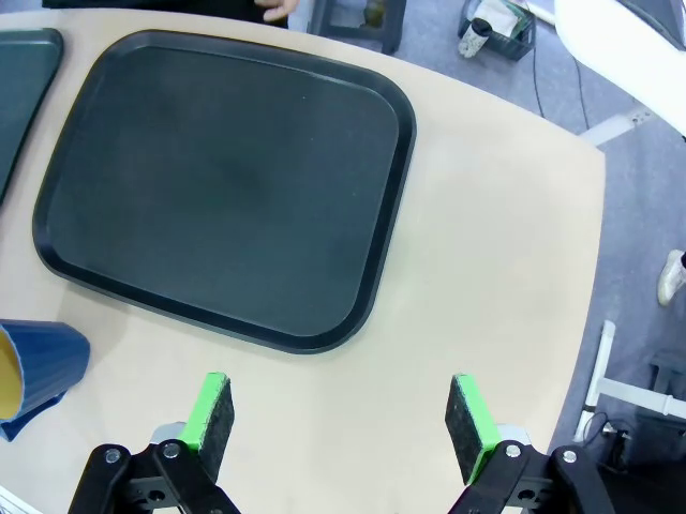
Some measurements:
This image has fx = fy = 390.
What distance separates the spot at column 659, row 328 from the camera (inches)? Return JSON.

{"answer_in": 52.7}

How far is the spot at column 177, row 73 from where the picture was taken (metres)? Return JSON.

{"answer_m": 0.328}

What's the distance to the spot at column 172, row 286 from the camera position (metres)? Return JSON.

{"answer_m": 0.318}

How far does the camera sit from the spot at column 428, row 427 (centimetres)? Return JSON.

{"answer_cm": 33.8}

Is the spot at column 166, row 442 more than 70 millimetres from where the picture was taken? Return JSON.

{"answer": true}

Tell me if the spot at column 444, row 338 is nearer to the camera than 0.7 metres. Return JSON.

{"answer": true}

